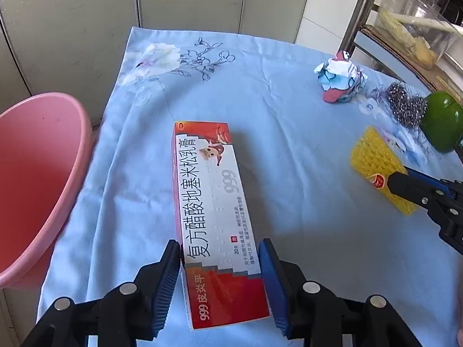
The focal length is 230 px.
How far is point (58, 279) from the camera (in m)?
0.114
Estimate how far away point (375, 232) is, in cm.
16.2
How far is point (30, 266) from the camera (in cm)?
11.2
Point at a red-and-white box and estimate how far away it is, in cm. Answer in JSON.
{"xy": [223, 283], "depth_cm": 11.1}
